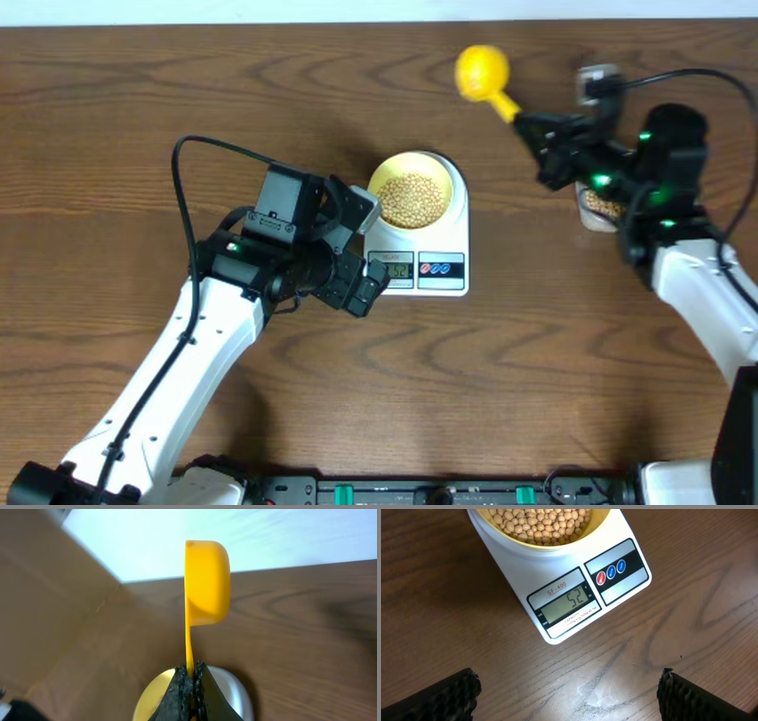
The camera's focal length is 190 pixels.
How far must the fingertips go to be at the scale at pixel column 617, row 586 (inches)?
About 6.1in.

